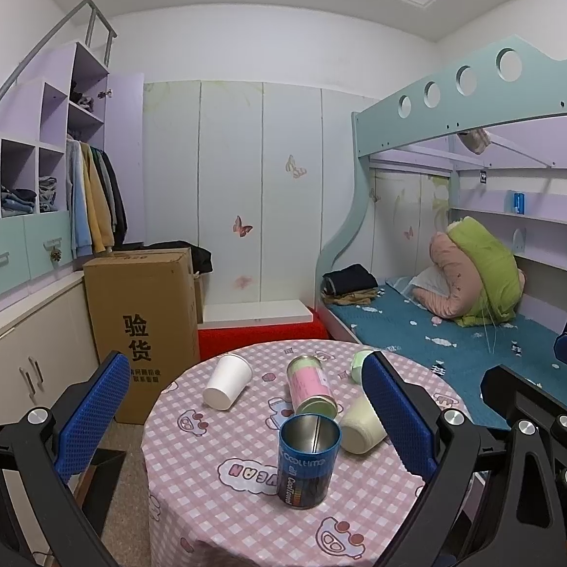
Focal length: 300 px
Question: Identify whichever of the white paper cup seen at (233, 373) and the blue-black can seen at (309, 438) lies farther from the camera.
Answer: white paper cup

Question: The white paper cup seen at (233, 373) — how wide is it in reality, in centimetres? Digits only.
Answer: 5.9

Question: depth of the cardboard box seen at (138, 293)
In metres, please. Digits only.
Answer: 1.147

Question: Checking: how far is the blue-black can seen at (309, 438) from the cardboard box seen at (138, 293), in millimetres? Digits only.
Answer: 1006

